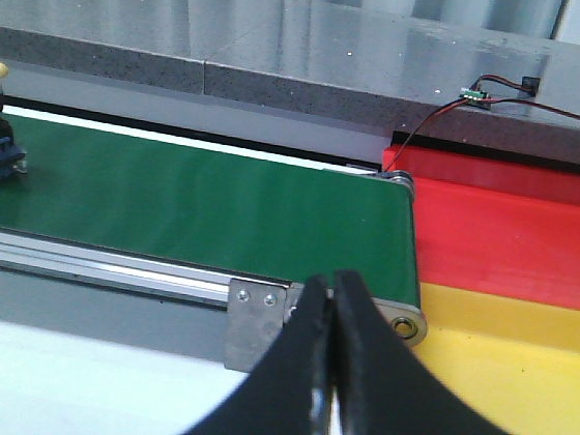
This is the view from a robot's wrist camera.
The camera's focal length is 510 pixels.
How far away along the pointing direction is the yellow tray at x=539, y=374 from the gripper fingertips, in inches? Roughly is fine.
about 7 in

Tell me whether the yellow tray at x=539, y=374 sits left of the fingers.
no

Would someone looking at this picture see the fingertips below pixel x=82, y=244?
yes

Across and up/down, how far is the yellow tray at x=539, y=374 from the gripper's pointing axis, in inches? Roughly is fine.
5 in to the right; 7 in down

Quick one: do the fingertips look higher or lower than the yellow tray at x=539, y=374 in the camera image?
higher

